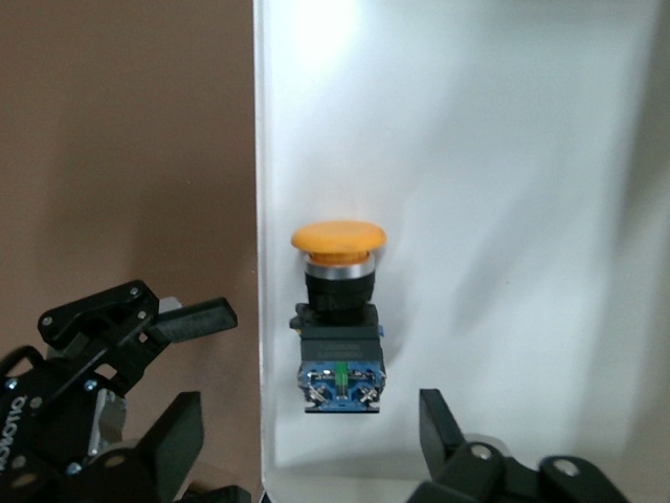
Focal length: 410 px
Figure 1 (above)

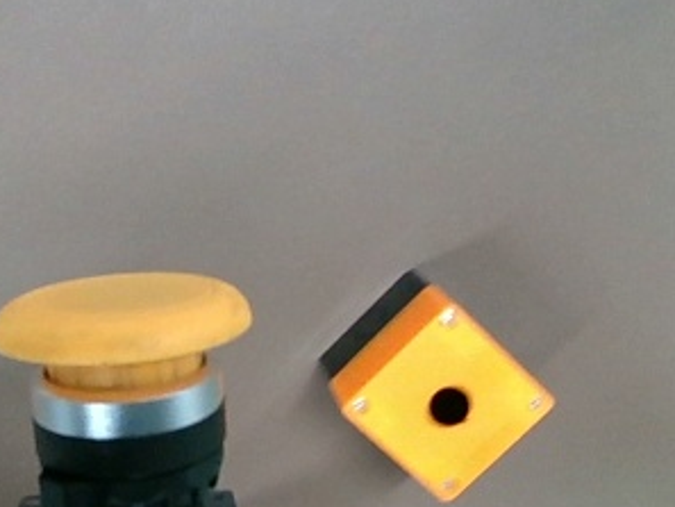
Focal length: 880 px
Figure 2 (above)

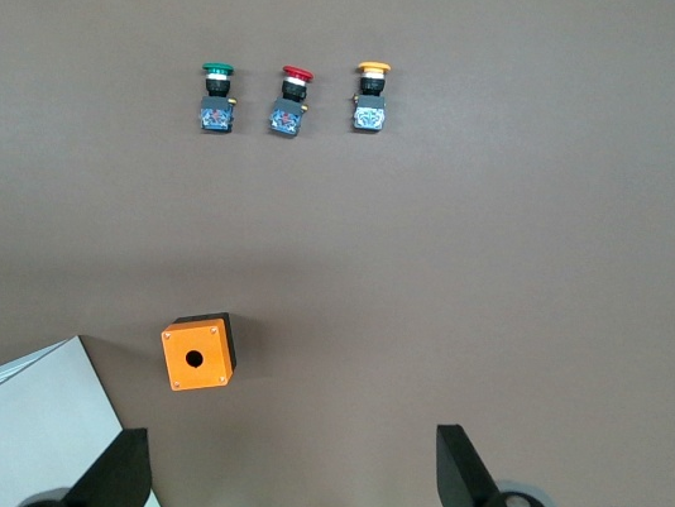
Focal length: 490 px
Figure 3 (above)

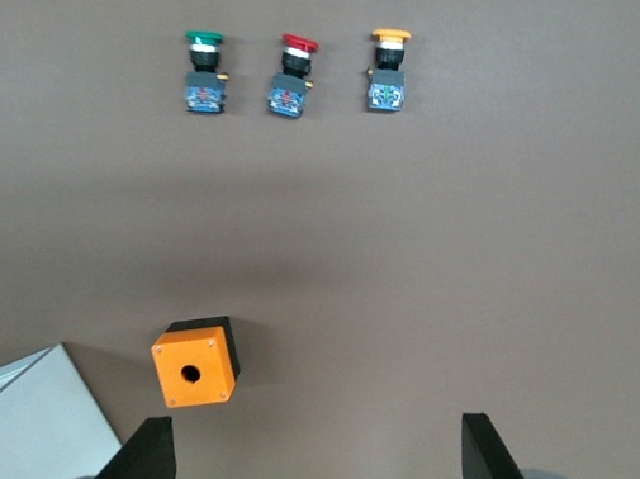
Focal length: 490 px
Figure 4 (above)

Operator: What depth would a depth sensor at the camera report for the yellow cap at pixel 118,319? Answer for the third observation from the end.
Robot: 12.5 cm
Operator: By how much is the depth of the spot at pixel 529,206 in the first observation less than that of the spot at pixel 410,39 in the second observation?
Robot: 16.8 cm
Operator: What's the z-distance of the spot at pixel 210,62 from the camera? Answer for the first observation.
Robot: 36.8 cm
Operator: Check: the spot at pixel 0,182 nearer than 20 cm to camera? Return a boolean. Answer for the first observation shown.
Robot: False
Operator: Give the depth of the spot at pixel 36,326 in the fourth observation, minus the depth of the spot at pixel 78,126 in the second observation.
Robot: 19.5 cm
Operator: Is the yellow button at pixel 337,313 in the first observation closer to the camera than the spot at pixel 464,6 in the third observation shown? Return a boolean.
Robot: True
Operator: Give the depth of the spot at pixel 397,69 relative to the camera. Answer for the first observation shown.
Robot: 26.8 cm
